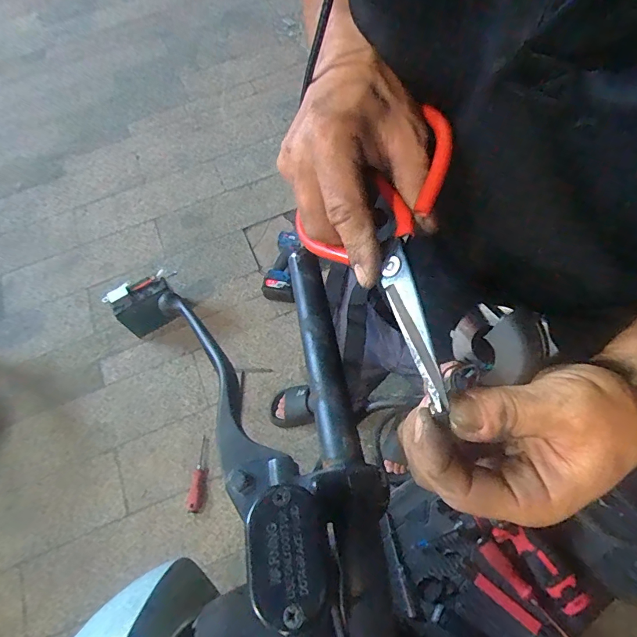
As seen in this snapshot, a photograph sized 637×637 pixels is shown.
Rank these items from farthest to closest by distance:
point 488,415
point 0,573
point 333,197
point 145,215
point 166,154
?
point 166,154, point 145,215, point 0,573, point 333,197, point 488,415

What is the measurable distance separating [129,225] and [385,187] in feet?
4.685

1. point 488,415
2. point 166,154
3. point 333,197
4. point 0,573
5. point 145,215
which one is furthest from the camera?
point 166,154

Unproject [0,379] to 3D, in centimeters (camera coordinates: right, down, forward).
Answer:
(-94.7, 18.3, 125.8)

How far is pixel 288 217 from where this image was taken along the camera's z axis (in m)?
1.512

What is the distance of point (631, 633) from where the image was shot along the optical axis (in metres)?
0.943

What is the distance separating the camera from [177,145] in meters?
1.706

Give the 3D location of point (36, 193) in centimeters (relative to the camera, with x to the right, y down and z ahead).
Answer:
(-101.0, -44.9, 151.4)

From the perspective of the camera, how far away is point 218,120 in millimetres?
1780

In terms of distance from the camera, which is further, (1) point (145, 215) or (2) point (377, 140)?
(1) point (145, 215)

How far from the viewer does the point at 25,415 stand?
118.0cm

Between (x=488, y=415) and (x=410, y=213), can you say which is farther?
(x=410, y=213)

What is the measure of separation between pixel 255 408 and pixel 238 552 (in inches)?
14.22

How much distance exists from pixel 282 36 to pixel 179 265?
4.460ft

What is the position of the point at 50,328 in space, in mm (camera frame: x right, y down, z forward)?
(-809, 29, 1275)

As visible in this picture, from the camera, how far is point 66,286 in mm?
1339

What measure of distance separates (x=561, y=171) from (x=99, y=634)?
0.737 m

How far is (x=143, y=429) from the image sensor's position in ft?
3.897

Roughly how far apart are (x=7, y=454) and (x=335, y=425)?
128.9 centimetres

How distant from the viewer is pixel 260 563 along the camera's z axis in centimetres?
16.7

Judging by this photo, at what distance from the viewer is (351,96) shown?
0.226 m

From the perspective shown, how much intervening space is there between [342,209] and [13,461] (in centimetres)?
131.8

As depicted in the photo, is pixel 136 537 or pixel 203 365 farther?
pixel 203 365
